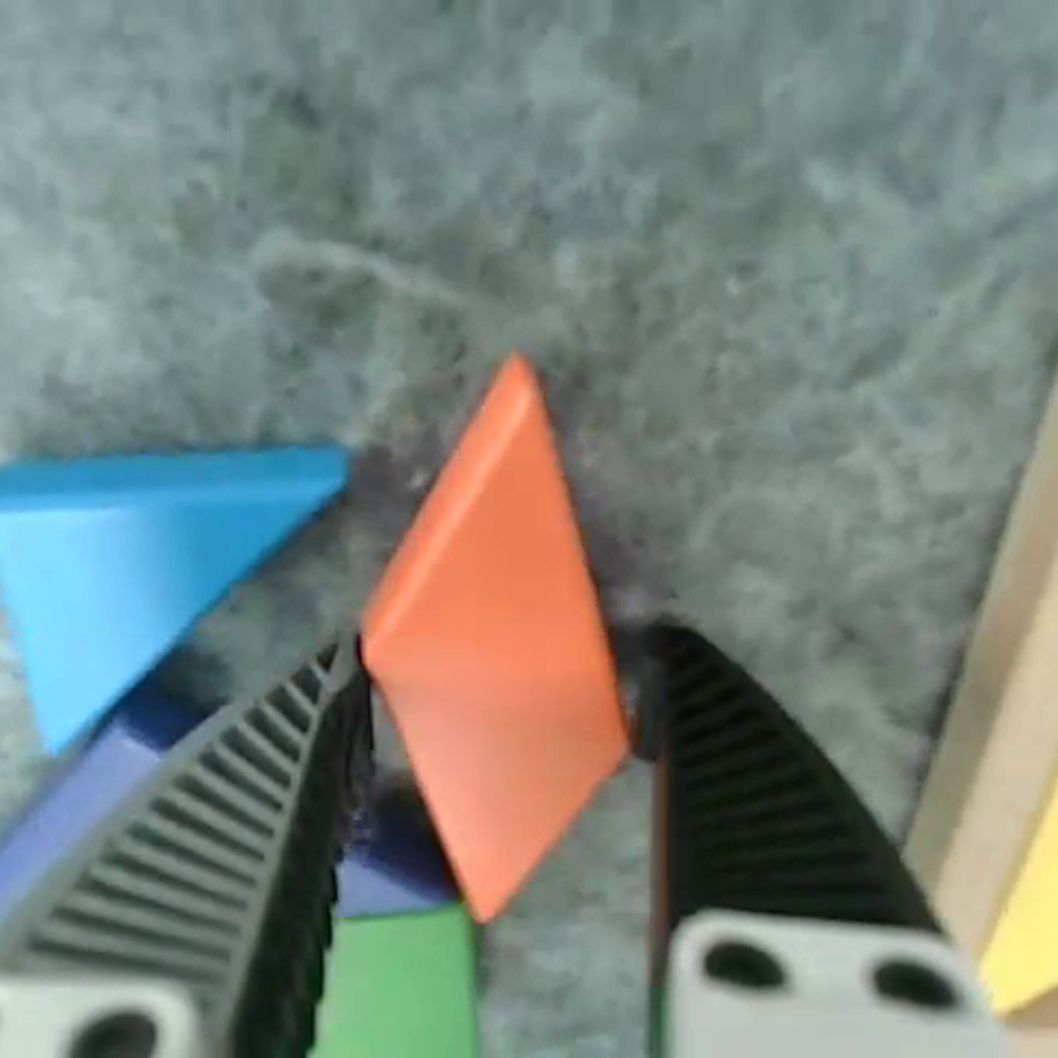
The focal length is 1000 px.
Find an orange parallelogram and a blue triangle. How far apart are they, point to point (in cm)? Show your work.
Orange parallelogram: at (488, 660), depth ≈ 10.6 cm
Blue triangle: at (115, 549), depth ≈ 9.7 cm
Gap in the image plane ≈ 3.8 cm
Depth gap = 10.6 - 9.7 = 0.9 cm
Straight-line distance = √(gap in the image plane² + depth gap²) = √(3.8² + 0.9²) = 3.9 cm
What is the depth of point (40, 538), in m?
0.096
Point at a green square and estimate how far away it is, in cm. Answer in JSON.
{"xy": [400, 975], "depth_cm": 13.3}
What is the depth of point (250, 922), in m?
0.080
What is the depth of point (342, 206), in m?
0.093
